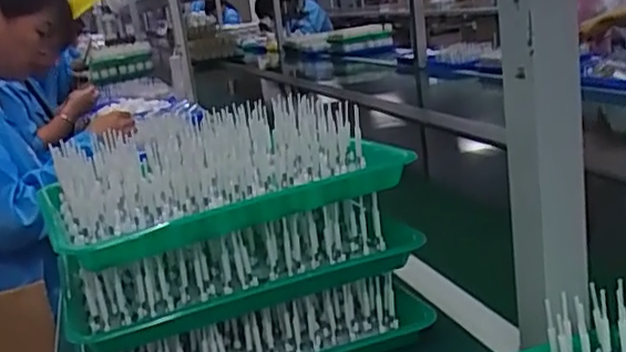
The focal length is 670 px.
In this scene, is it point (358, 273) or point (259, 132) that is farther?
point (259, 132)

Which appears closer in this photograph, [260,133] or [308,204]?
[308,204]

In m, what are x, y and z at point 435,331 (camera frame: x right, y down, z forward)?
(0.118, 0.150, 0.658)

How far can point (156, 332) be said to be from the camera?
56.0 cm

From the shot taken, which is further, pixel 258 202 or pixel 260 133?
pixel 260 133

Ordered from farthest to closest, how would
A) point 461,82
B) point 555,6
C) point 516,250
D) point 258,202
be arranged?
point 461,82 → point 516,250 → point 258,202 → point 555,6

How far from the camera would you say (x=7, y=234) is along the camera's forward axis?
3.652 feet

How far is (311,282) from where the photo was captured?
604mm

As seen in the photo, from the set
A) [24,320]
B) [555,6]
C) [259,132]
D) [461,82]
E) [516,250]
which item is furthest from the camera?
[461,82]

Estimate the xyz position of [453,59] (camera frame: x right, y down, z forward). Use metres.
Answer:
(0.518, -0.432, 2.490)

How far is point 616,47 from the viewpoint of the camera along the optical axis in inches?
74.70

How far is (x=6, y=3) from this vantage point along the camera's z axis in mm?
1291

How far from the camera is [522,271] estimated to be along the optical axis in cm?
60.9

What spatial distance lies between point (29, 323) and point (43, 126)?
1213mm

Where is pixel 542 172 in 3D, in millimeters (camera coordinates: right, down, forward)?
(182, -3, 544)

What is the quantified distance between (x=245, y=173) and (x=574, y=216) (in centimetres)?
29.0

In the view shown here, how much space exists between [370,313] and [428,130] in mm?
1168

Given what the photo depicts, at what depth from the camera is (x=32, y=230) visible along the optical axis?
1111 millimetres

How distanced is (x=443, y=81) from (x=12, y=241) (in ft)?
5.595

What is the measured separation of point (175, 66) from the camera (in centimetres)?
252.8

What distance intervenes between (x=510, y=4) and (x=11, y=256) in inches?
38.10

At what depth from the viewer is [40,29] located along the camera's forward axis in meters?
1.303

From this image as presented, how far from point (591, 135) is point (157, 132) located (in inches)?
47.91
